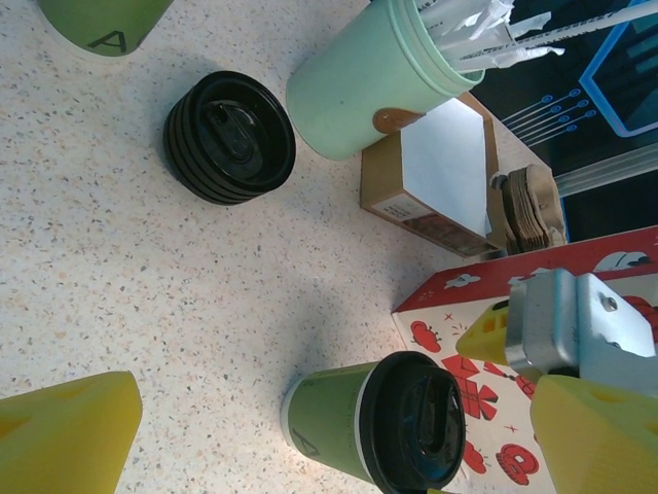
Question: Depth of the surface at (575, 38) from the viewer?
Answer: About 59.3 cm.

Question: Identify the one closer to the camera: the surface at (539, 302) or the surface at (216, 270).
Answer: The surface at (539, 302).

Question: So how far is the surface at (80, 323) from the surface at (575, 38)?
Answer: About 72.3 cm.

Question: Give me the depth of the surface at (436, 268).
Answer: About 50.2 cm.

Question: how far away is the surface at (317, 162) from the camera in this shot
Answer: About 40.7 cm.

